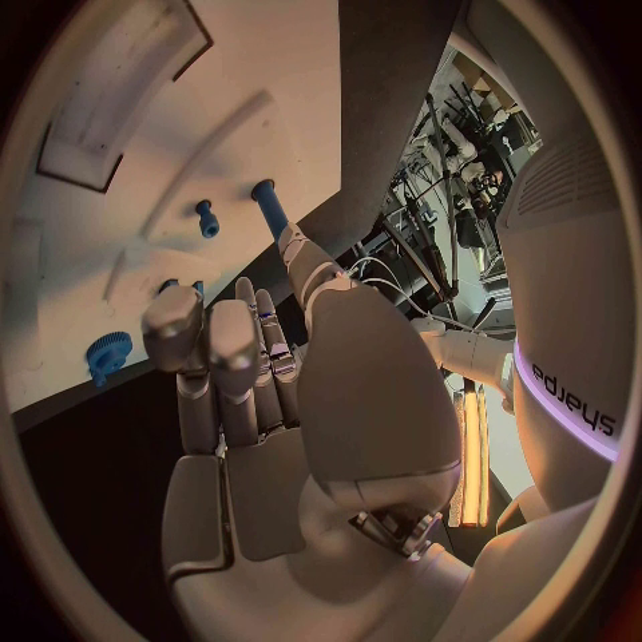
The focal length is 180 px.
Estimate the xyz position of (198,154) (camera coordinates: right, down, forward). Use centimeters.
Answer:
(-6.8, -7.7, 7.4)

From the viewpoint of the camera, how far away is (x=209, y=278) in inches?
7.96

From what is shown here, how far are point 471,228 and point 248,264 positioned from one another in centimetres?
331.9

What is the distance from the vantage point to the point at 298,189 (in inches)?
6.77

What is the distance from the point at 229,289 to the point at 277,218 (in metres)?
0.198

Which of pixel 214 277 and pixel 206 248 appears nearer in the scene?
pixel 206 248

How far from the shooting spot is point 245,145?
0.291 feet

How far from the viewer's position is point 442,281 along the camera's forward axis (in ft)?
1.954

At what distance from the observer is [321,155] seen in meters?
0.146

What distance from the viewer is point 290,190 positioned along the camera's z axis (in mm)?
165

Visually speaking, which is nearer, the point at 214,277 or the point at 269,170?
the point at 269,170

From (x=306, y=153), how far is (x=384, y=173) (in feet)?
0.640

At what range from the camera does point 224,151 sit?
3.25 inches

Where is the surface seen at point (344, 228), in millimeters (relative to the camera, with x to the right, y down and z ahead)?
(66, -173, 398)

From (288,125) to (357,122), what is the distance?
8.0 cm

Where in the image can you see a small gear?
(107, 356)

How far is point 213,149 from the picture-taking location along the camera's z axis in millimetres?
77

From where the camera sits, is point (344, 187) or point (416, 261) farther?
point (416, 261)

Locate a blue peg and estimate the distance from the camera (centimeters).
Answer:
(268, 206), 12.5 centimeters
